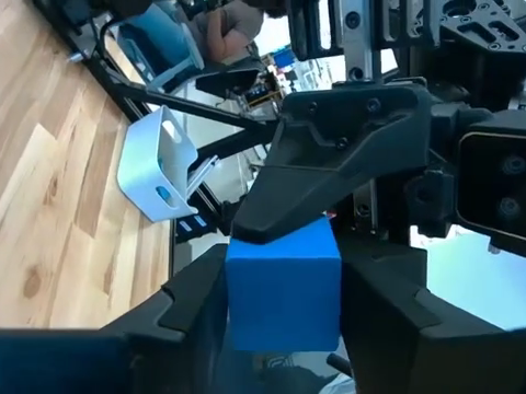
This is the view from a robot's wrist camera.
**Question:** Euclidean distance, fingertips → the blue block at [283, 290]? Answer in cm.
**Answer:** 1.7 centimetres

